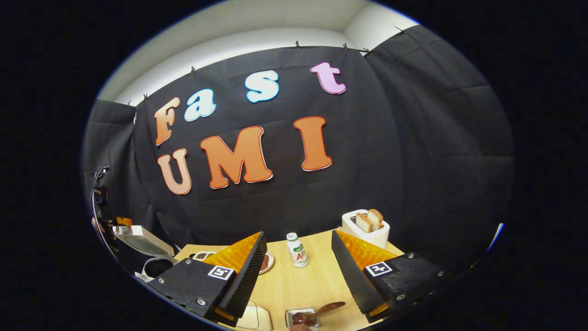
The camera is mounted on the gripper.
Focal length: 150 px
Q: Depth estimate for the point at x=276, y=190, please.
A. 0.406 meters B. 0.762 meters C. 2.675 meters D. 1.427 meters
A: B
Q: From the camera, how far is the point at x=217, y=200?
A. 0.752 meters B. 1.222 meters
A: A
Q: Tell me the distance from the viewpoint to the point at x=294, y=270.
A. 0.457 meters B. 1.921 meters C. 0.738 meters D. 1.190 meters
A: A
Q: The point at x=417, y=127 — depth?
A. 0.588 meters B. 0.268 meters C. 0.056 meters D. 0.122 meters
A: A
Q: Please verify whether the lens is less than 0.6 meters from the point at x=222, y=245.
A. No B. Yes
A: A
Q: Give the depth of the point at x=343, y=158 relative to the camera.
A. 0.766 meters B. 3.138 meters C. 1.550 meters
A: A
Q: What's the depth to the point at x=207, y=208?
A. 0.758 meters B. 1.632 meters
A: A
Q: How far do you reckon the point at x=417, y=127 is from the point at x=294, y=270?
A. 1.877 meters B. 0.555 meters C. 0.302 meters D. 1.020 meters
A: D
